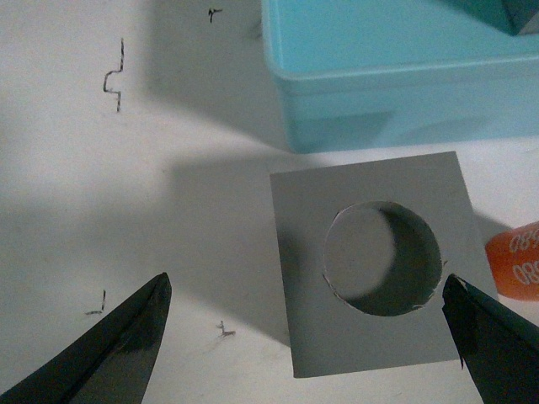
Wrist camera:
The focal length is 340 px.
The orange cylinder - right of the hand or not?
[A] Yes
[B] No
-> [A]
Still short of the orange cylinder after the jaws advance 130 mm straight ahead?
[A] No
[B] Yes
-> [A]
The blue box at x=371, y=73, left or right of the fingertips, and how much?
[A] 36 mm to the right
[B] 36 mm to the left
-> [A]
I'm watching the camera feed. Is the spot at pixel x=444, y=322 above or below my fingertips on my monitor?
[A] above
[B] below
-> [B]
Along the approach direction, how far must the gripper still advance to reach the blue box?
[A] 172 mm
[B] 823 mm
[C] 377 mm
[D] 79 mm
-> [D]
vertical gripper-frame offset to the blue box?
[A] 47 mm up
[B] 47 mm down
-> [A]
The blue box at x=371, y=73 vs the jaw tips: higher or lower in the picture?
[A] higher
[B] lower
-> [A]
